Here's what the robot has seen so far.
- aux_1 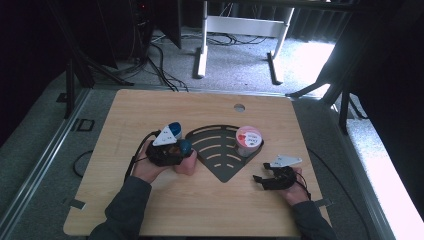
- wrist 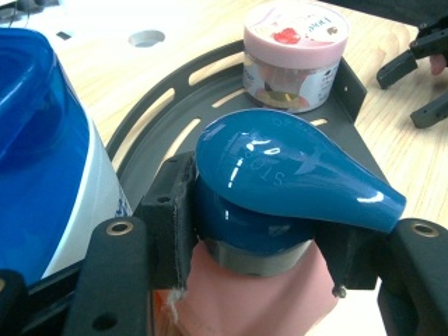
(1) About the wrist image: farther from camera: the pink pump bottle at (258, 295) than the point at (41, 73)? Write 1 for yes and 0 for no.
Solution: 1
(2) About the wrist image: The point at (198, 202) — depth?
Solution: 9 cm.
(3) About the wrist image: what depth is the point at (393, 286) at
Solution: 7 cm.
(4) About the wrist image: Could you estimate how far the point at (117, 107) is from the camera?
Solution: 31 cm.
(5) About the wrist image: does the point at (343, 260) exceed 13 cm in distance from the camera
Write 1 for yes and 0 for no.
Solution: 0
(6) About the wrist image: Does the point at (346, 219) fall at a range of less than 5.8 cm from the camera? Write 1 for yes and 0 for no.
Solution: 0
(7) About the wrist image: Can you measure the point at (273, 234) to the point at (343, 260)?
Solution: 2 cm.
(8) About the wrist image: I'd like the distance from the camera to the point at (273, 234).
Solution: 9 cm.
